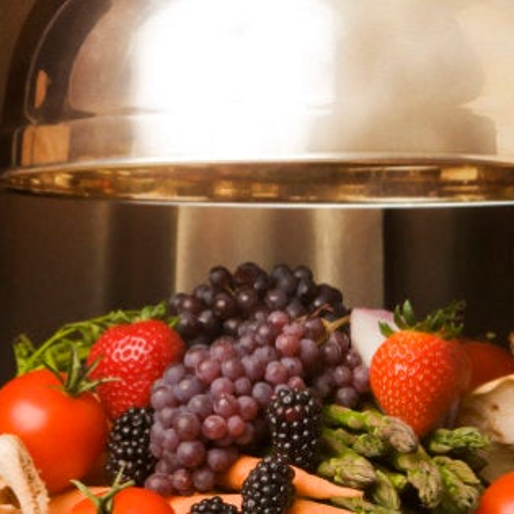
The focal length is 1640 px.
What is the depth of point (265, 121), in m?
0.447
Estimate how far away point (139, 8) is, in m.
0.467
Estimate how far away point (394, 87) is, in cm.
44.7
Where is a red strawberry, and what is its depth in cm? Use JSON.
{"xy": [420, 369], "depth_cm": 67.1}
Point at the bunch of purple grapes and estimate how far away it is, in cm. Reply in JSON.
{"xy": [245, 384], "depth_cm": 68.4}
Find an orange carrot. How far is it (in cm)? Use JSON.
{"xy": [301, 482], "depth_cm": 65.3}
